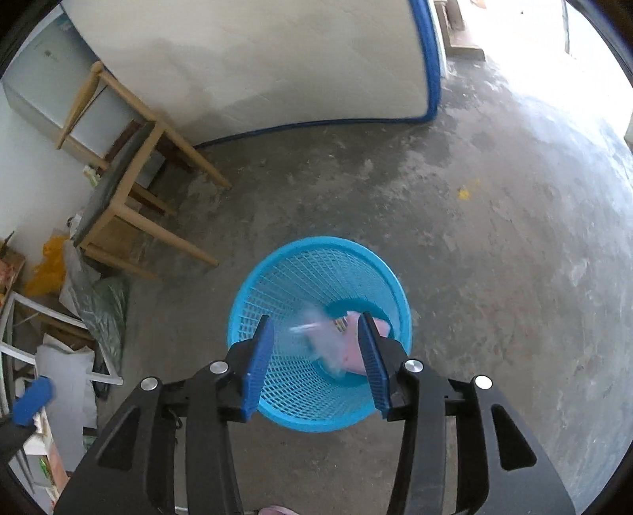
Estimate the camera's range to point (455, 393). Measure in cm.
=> approximately 6.2 cm
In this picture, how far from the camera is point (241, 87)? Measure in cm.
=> approximately 69.0 cm
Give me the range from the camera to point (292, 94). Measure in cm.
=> approximately 66.9 cm
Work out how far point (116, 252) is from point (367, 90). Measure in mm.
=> approximately 1456 mm
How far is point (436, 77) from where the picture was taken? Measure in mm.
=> approximately 457 mm
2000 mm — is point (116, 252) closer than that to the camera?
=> yep
